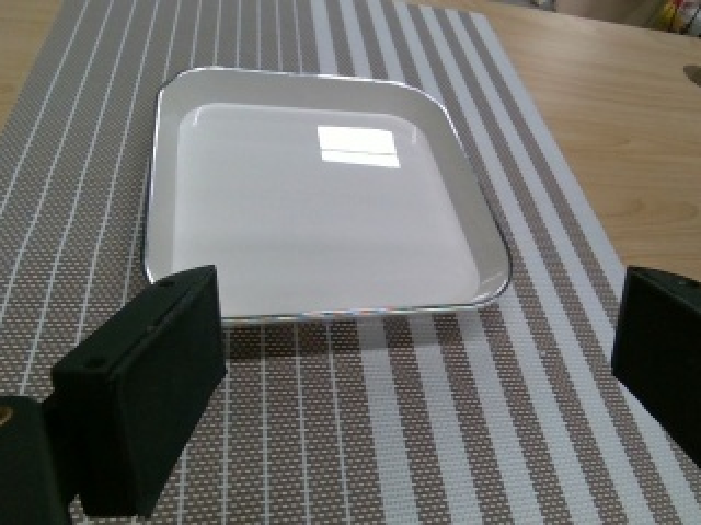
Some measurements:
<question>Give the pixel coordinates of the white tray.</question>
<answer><318, 206></answer>
